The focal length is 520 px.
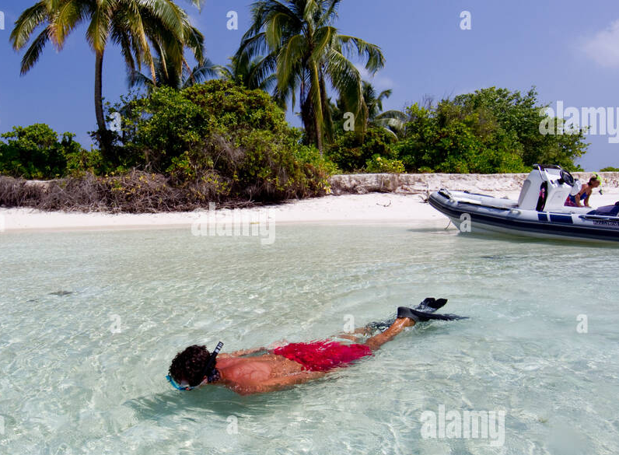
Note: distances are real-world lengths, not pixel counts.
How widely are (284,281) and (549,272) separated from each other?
147 inches

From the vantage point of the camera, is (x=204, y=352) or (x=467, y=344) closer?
(x=204, y=352)

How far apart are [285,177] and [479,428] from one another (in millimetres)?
15504

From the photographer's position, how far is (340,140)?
87.5 feet

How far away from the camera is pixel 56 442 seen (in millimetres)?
2561

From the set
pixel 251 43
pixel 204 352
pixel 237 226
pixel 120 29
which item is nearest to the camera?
pixel 204 352

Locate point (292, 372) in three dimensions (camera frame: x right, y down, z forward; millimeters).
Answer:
(-121, 994, 3515)

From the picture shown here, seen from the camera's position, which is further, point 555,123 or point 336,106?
point 555,123

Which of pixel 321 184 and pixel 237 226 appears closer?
pixel 237 226

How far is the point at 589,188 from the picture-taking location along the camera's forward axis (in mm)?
12548

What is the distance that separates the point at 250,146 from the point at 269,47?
19.2ft

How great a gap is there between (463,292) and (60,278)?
5.41m

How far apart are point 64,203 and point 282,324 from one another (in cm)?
1427

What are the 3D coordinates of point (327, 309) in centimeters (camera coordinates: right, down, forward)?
(18, 88, 552)

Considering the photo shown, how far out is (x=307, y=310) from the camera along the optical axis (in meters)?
5.47

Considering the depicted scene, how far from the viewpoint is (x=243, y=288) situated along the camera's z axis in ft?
21.1

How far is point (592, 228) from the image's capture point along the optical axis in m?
10.8

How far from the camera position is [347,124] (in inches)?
908

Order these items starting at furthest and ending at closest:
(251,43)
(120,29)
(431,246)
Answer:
(251,43) → (120,29) → (431,246)

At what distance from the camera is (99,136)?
18.3 meters

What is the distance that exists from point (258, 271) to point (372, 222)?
8.84 meters

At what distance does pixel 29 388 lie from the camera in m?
3.23

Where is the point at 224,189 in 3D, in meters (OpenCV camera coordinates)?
(-2.96, -1.30, 17.62)
